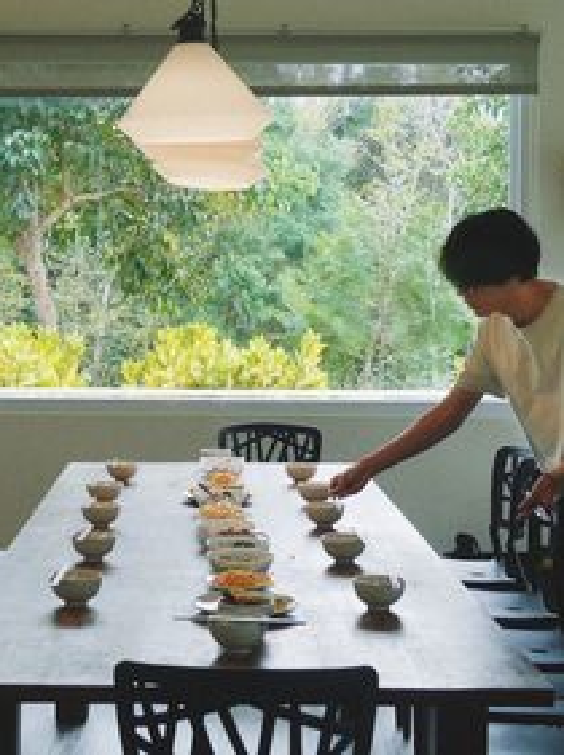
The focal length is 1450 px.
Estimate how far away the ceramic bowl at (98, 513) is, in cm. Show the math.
Edges: (81, 511), (120, 511)
True size: about 9.6 cm
Apparent size = 120 - 81 = 39 px
Distance = focal length * true size / apparent size = 1450 * 9.6 / 39 = 356.9 cm
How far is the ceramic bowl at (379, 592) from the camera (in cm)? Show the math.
Edges: (353, 588), (406, 588)
True size: about 10.2 cm
Apparent size = 406 - 353 = 53 px
Distance = focal length * true size / apparent size = 1450 * 10.2 / 53 = 279.1 cm
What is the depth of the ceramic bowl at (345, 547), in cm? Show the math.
Edges: (321, 544), (365, 544)
True size: about 9.9 cm
Apparent size = 365 - 321 = 44 px
Distance = focal length * true size / apparent size = 1450 * 9.9 / 44 = 326.2 cm
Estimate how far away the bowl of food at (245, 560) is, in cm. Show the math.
Edges: (209, 561), (273, 558)
True size: about 13.6 cm
Apparent size = sqrt((273 - 209)^2 + (561 - 558)^2) = 64 px
Distance = focal length * true size / apparent size = 1450 * 13.6 / 64 = 308.1 cm
